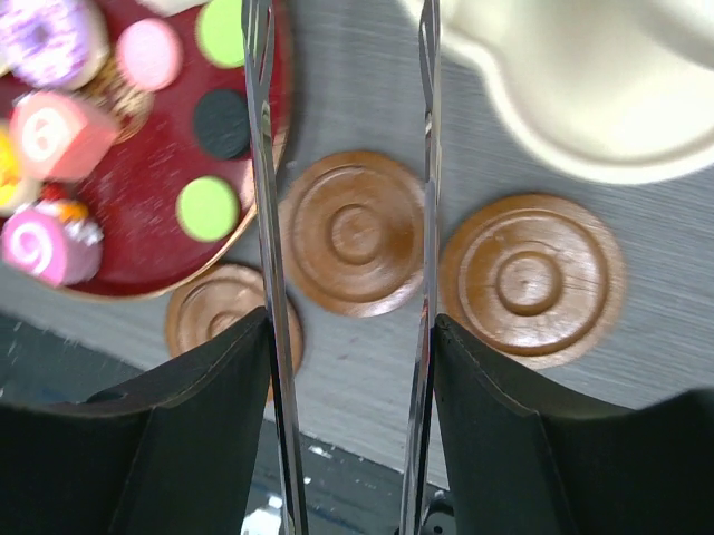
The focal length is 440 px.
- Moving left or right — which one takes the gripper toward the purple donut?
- Left
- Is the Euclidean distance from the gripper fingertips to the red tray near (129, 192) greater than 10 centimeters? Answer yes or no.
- Yes
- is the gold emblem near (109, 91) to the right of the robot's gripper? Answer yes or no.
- No
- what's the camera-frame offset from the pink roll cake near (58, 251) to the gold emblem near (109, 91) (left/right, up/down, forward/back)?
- 3.2 centimeters right, 11.6 centimeters up and 0.7 centimeters forward
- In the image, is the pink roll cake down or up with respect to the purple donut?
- Down
